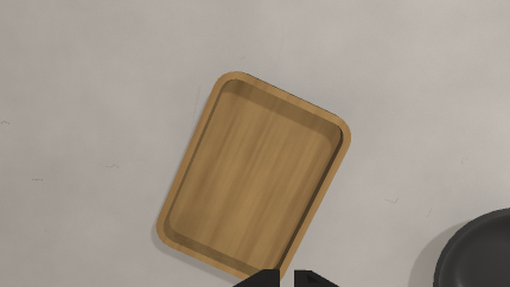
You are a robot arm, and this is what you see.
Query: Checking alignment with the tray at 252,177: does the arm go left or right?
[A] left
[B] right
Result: [A]
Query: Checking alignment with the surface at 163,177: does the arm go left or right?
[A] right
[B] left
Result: [B]
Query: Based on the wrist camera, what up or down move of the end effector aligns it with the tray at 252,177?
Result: 0.005 m up
